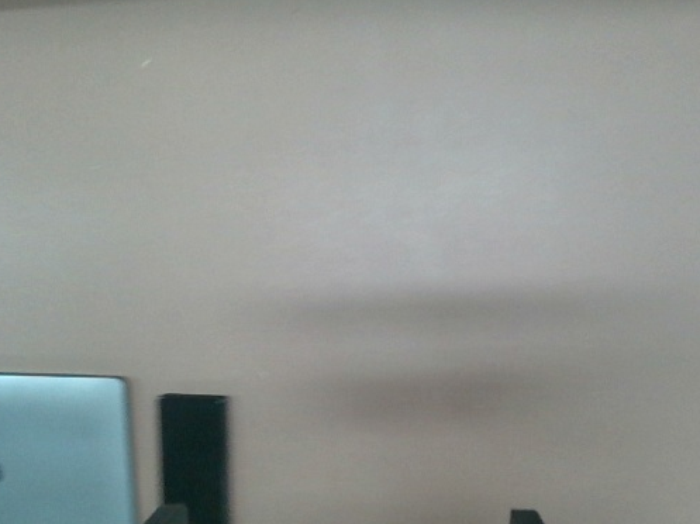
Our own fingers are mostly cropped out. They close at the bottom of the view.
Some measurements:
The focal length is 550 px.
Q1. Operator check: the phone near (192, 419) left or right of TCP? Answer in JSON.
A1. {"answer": "left"}

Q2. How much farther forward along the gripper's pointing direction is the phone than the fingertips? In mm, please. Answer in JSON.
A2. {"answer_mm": 382}

